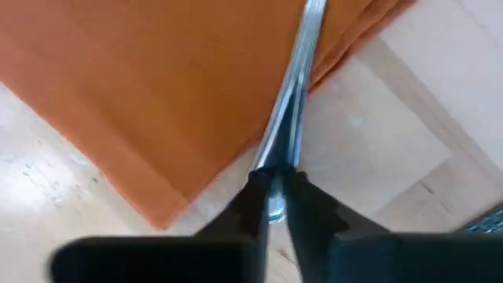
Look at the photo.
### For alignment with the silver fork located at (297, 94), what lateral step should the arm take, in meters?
Right: 0.007 m

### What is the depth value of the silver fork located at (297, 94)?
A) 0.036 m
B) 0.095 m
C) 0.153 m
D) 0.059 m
B

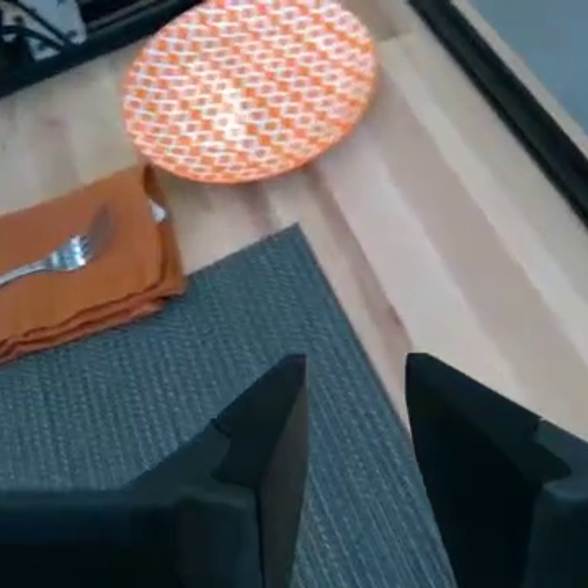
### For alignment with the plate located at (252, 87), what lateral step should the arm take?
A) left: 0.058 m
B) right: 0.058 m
A

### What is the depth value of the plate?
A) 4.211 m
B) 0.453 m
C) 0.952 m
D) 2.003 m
B

